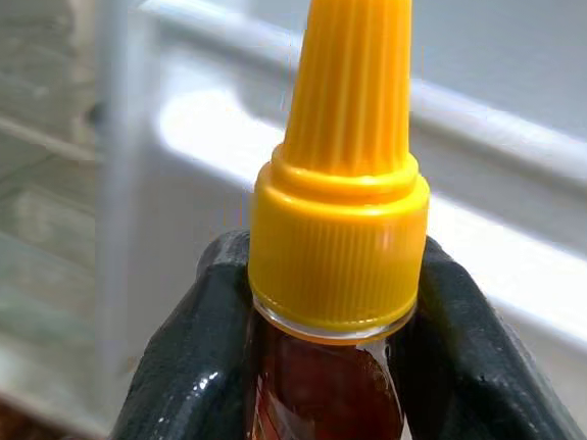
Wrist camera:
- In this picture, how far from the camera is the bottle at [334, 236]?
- 56 millimeters
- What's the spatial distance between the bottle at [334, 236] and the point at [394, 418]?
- 39 millimeters
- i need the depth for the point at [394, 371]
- 72 millimeters
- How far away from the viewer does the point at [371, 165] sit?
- 57 millimeters
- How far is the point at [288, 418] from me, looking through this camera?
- 72 millimeters
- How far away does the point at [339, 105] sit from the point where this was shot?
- 55 millimeters
